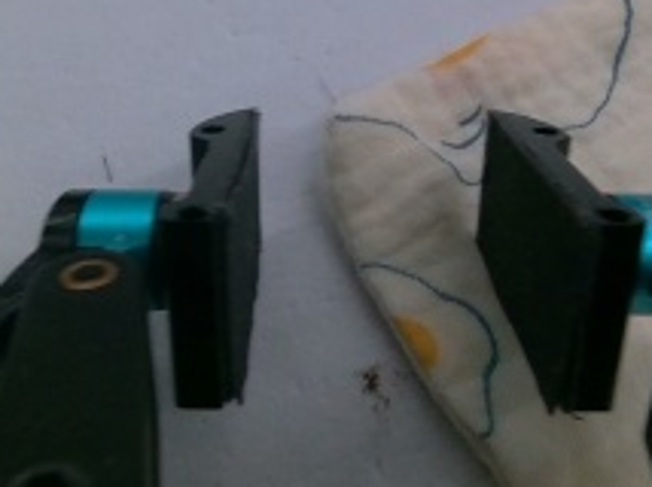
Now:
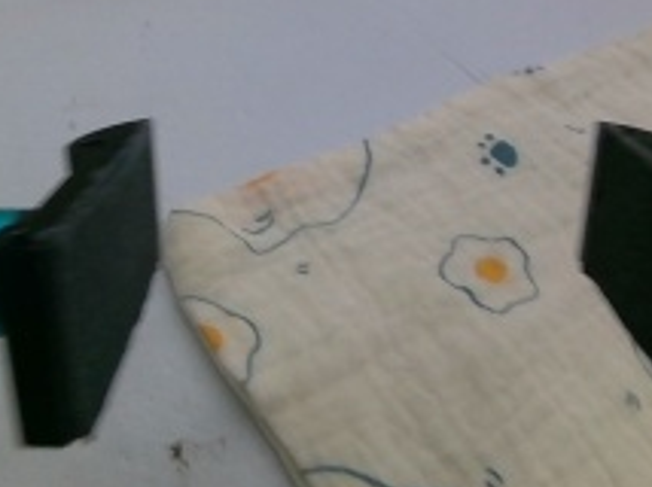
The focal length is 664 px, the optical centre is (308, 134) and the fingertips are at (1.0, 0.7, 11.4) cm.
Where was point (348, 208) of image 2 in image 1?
[604, 97]
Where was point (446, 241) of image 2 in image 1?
out of view
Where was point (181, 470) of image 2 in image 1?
[378, 409]
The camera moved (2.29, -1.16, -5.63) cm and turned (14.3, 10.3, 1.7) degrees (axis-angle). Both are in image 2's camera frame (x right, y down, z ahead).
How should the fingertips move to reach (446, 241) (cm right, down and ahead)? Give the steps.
Match in image 1: out of view, so can't triangulate
Estimated depth ≈ 20.1 cm
Right of the camera = (x − centre x) × depth / focal length = (446 − 308) × 20.1 / 664 = 4.2 cm
Down from the camera = (y − centre y) × depth / focal length = (241 − 134) × 20.1 / 664 = 3.2 cm
From the fingertips = (right, down, depth) − fingertips = (4.2, 3.2, 20.1) − (1.0, 0.7, 11.4) = (3.2, 2.5, 8.7) cm
Between the fingers? no
